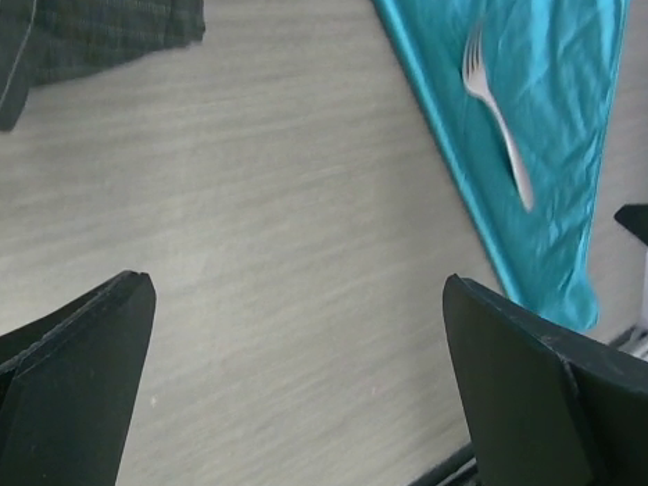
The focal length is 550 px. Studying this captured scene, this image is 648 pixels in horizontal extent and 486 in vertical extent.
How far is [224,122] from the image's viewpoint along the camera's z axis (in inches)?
11.70

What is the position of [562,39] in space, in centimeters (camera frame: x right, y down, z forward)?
(21.2, -18.1, 48.0)

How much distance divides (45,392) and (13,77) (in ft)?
0.501

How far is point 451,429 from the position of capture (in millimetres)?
492

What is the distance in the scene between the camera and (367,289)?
39.1 cm

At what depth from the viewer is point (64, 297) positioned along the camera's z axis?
0.264m

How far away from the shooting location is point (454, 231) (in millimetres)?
440

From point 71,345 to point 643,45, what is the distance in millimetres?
657

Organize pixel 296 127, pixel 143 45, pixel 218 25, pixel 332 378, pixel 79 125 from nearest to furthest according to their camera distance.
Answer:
pixel 143 45 < pixel 79 125 < pixel 218 25 < pixel 296 127 < pixel 332 378

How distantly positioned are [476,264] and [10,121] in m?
0.369

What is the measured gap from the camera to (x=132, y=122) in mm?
267

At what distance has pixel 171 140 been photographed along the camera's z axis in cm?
28.1

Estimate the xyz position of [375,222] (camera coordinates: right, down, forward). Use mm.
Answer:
(36, -14, 383)

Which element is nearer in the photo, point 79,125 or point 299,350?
point 79,125

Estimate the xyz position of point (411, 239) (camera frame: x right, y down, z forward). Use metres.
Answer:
(0.065, -0.003, 0.410)

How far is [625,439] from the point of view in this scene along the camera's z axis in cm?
6.9

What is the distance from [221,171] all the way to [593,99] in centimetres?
40.3

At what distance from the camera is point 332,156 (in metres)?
0.349

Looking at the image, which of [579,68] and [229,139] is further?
[579,68]

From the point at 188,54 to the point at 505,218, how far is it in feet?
1.019

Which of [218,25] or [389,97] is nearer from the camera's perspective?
[218,25]

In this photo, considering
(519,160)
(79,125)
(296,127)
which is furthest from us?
(519,160)

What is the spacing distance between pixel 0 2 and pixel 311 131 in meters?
0.186
